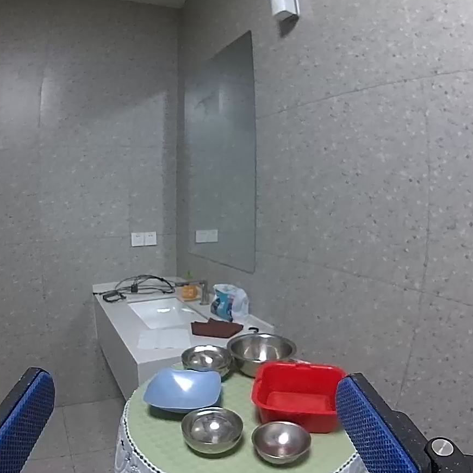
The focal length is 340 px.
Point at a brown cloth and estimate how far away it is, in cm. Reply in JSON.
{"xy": [215, 329], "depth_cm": 145.8}
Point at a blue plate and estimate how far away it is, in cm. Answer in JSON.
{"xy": [172, 390], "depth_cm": 78.5}
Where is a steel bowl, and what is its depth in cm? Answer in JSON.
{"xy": [212, 429], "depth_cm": 63.5}
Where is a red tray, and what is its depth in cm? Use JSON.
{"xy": [296, 393], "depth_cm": 81.1}
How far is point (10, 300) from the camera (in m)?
1.910
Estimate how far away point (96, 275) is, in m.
2.129
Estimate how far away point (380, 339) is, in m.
0.898
